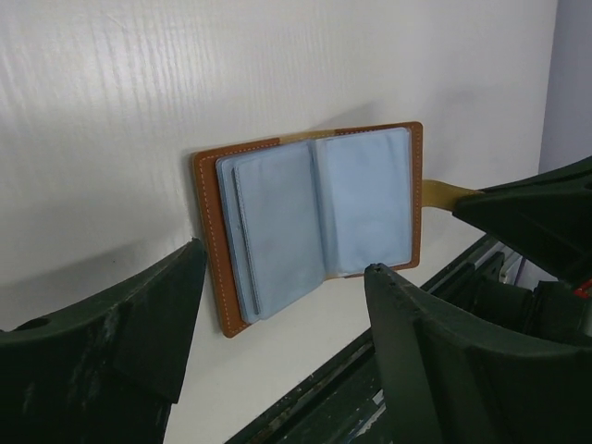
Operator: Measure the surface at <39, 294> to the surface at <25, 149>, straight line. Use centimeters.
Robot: Approximately 5.6 cm.
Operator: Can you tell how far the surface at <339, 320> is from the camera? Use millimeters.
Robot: Approximately 286 mm.
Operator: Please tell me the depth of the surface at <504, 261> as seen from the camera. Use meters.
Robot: Approximately 0.545 m.
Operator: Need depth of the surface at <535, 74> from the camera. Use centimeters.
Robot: Approximately 51.9 cm.
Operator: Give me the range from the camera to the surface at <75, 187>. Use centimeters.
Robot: Approximately 14.4 cm.
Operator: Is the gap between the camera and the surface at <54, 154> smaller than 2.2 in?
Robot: No.
